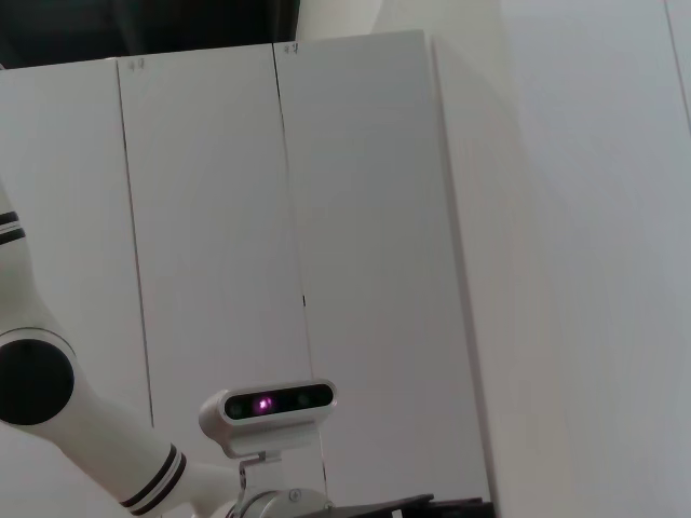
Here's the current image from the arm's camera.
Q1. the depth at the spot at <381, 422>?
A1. 1.50 m.

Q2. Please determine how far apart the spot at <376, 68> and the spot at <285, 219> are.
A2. 0.43 m.

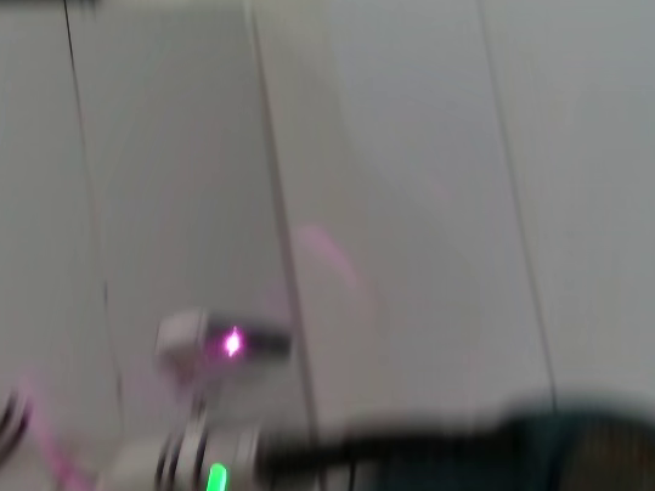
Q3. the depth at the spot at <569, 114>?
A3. 0.72 m.

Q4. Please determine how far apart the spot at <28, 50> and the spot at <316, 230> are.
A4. 0.68 m.

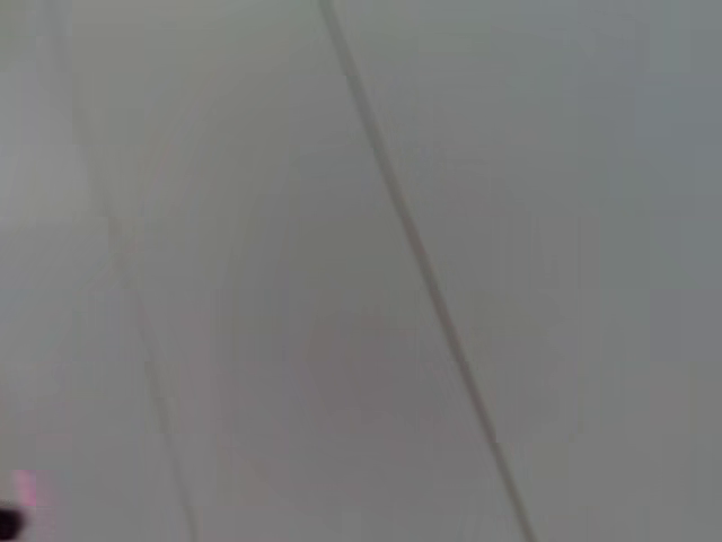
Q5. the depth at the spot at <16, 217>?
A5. 0.98 m.

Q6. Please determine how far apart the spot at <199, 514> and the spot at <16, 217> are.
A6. 0.52 m.

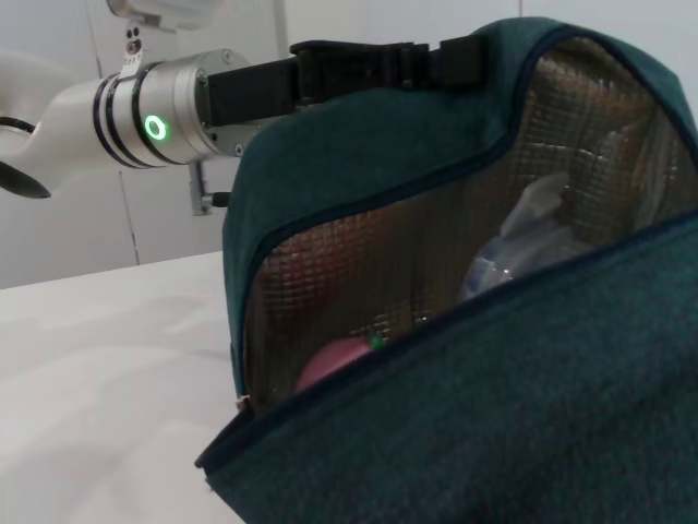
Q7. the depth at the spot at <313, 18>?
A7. 1.21 m.

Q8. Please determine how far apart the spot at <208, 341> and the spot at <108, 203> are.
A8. 1.00 m.

